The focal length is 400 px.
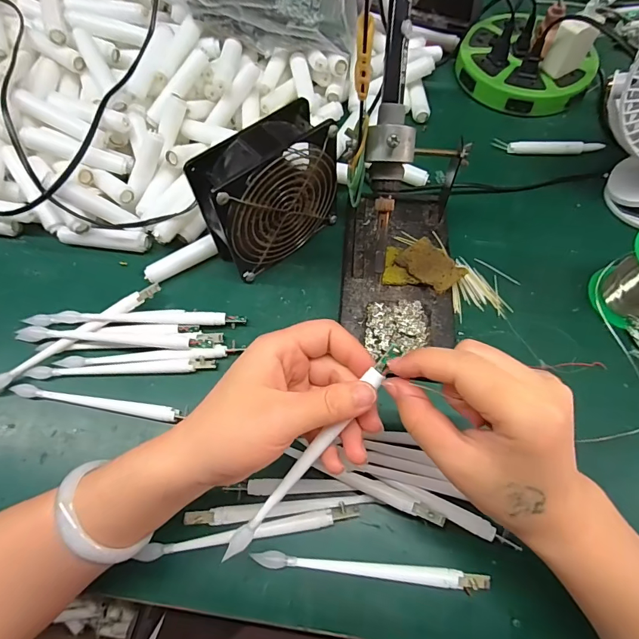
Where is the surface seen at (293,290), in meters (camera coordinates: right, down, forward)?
(-0.024, -0.028, 0.387)

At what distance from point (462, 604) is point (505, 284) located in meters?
0.27

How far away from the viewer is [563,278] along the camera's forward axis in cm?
38.0

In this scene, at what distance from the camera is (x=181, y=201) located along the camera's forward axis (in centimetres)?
40.4

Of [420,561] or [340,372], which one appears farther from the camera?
[420,561]

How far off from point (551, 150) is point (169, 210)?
1.398ft

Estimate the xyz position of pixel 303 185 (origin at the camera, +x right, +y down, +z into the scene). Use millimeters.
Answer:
(-13, -115, 345)

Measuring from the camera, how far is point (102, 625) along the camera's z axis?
82.0 cm

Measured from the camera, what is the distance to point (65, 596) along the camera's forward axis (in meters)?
0.25

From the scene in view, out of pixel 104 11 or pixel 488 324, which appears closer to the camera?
pixel 488 324

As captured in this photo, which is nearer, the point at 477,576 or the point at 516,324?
the point at 477,576

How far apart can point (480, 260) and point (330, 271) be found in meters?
0.15

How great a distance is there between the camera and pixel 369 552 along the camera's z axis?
29.0 centimetres

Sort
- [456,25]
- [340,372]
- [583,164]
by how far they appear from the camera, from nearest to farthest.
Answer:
[340,372] → [583,164] → [456,25]

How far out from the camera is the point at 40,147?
1.321 ft

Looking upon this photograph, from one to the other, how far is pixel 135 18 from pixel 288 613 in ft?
2.01

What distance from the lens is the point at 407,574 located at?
0.895ft

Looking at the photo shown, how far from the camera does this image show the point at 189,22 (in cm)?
44.6

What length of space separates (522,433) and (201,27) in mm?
519

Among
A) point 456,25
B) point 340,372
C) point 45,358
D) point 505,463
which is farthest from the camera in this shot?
point 456,25

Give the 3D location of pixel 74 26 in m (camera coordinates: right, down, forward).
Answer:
(-0.256, -0.307, 0.429)

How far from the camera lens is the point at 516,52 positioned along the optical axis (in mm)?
504

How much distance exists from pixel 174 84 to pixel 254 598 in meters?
0.47
